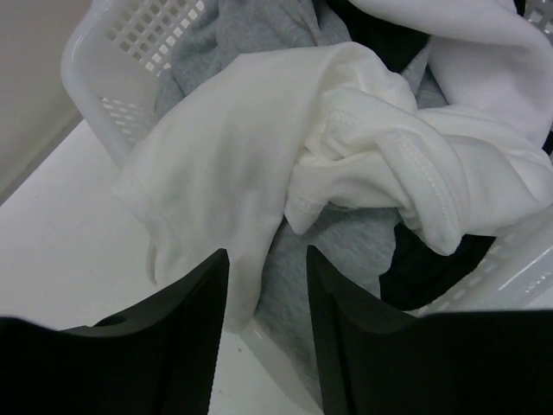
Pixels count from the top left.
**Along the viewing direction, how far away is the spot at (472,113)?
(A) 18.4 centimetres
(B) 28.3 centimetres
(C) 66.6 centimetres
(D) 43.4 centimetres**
(A)

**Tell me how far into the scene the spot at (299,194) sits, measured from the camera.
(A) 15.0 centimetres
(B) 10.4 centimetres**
(A)

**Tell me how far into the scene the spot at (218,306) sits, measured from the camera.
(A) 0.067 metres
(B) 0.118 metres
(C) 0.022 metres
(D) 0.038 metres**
(B)

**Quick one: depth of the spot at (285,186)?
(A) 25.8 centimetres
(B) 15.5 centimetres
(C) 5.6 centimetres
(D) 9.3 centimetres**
(B)

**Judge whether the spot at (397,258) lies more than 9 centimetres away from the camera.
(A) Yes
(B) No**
(A)

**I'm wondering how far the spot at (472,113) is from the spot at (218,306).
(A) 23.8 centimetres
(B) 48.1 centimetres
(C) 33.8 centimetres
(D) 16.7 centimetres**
(D)

